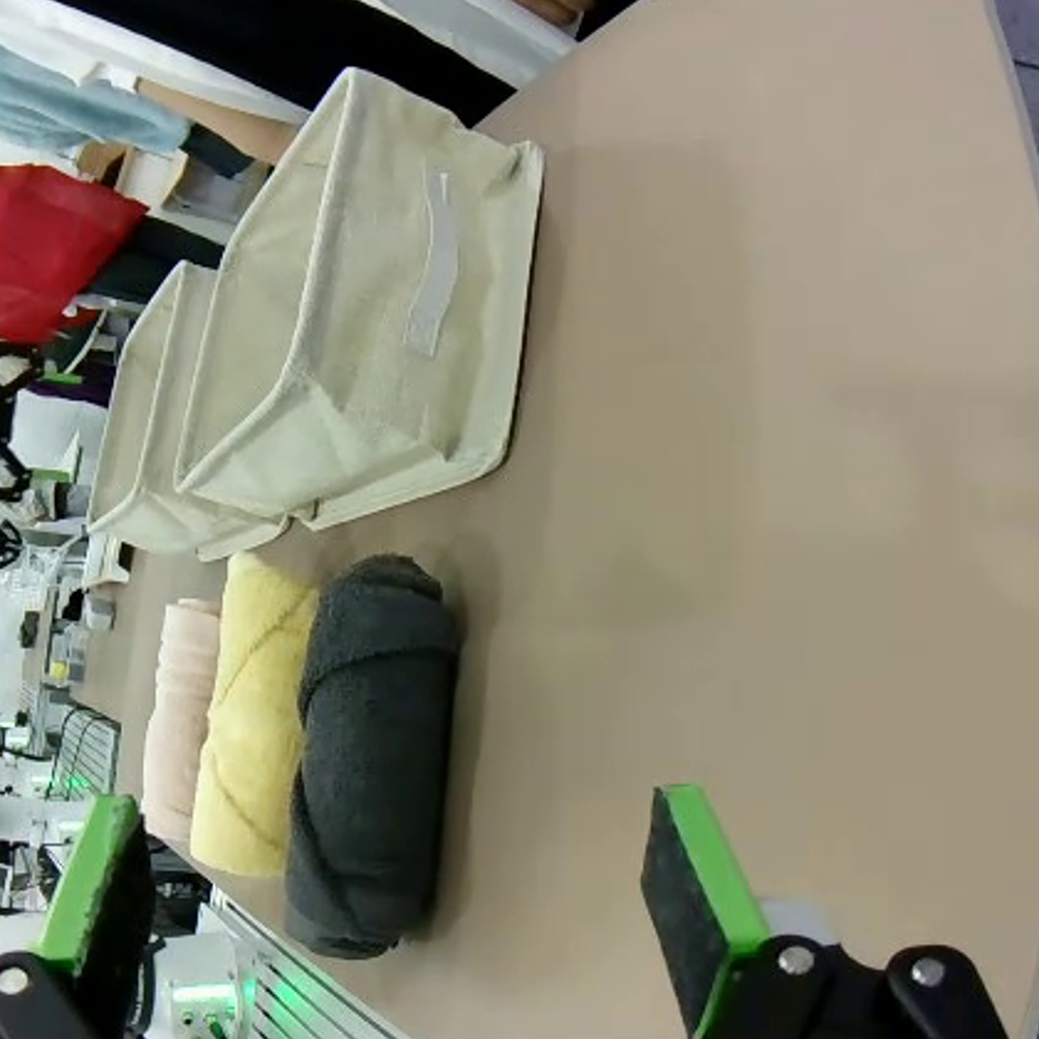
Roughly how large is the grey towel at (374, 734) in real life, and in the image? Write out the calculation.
Actual size: about 21.7 cm
Edge pixels: (356, 957), (390, 555)
Size in the image = sqrt((390 - 356)^2 + (957 - 555)^2) = 403 px
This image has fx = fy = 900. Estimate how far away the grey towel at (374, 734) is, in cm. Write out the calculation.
Depth = focal length * actual size / size in the image = 900 * 21.7 / 403 = 48.5 cm
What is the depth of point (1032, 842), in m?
0.210
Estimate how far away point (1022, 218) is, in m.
0.240
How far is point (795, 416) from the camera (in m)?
0.323
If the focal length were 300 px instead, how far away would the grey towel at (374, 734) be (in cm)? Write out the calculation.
Depth = focal length * actual size / size in the image = 300 * 21.7 / 403 = 16.2 cm
